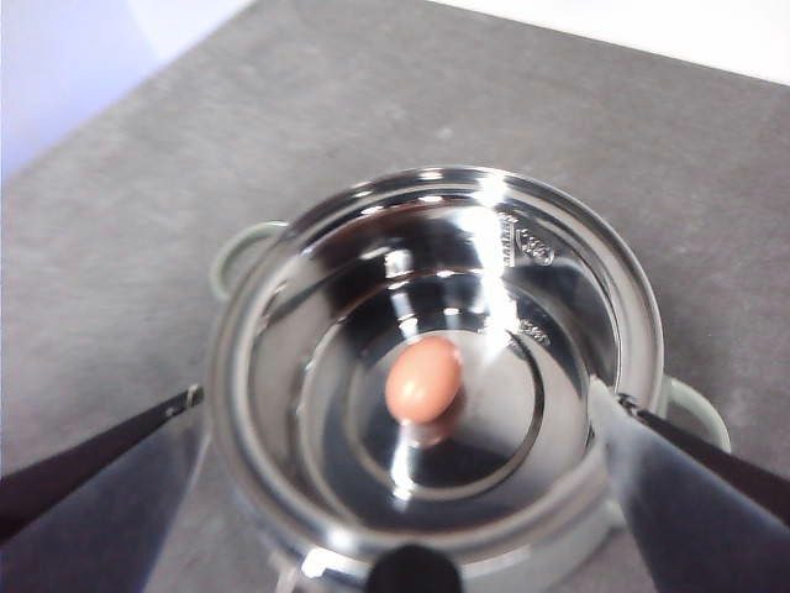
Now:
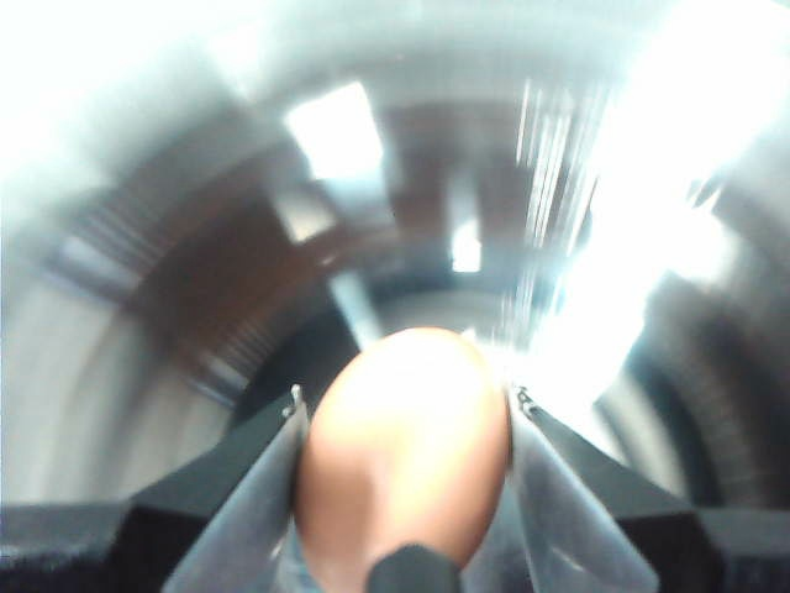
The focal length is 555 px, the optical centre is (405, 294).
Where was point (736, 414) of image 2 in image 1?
[578, 350]
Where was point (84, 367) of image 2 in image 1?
[276, 312]
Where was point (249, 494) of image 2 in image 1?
on the gripper
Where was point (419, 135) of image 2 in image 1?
[429, 215]
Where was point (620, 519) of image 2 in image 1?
on the gripper
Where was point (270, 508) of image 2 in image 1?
on the gripper
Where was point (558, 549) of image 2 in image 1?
on the gripper
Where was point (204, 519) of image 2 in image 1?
on the gripper
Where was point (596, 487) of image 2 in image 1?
on the gripper
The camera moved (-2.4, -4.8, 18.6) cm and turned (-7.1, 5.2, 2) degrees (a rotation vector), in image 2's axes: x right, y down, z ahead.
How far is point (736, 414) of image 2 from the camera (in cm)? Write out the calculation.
Match in image 1: (578, 350)
Lens distortion: small
With the camera's turn undone = (578, 350) rotated by (7.1, -5.2, -2) degrees = (524, 275)
Parallax in x = 524 - 736 = -212 px
Pixels from centre = 524 - 405 = 119 px
Depth = (focal length * move right - pixels from centre * move ahead) / parallax = (555 * (-2.4) - 119 * 18.6) / (-212) = (-1332 - 2213.4) / (-212) = -3545.4 / (-212) = 16.7 cm
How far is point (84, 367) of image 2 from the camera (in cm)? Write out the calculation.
Match in image 1: (276, 312)
Lens distortion: small
With the camera's turn undone = (276, 312) rotated by (7.1, -5.2, -2) degrees = (221, 248)
Parallax in x = 221 - 84 = 137 px
Pixels from centre = 221 - 405 = -184 px
Depth = (focal length * move right - pixels from centre * move ahead) / parallax = (555 * (-2.4) - (-184) * 18.6) / 137 = (-1332 - (-3422.4)) / 137 = 2090.4 / 137 = 15.3 cm
